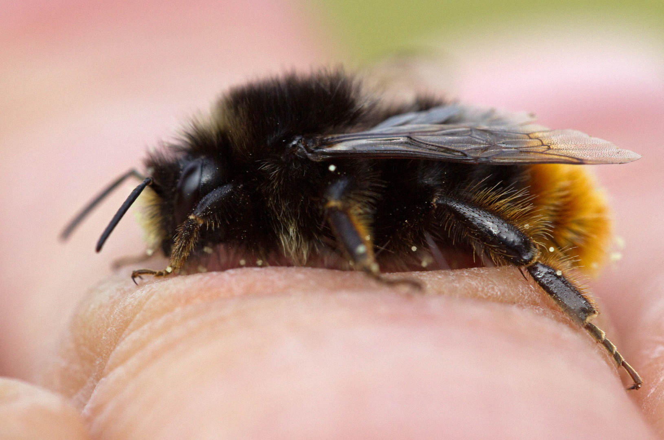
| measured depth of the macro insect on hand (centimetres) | 3 |
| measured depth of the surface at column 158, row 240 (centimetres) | 3 |
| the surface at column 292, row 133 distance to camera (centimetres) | 3 |
